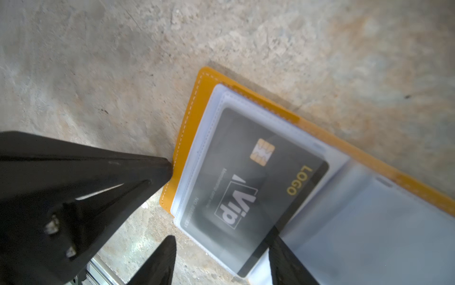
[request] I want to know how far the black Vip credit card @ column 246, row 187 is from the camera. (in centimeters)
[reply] I'd estimate 8.8 cm.
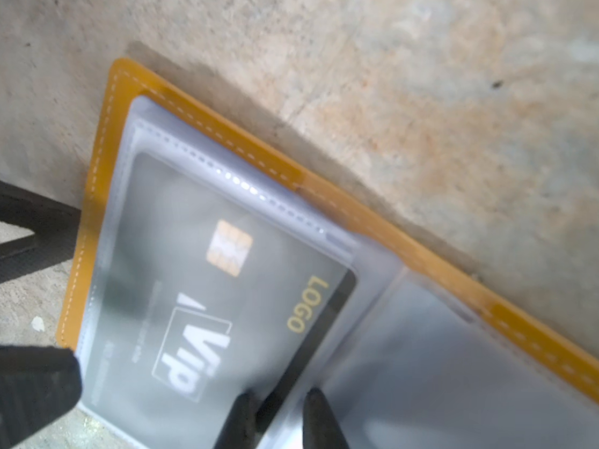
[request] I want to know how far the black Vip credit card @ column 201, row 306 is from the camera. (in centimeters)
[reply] I'd estimate 10.2 cm.
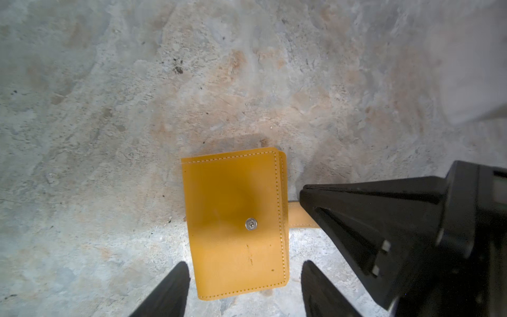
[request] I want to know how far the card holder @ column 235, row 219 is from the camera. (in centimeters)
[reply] I'd estimate 12.6 cm.
